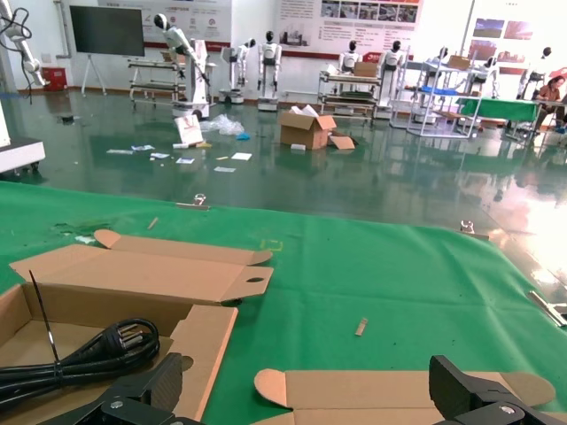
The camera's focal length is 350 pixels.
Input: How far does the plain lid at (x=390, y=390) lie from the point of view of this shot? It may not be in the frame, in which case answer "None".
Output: Around 36.3 centimetres
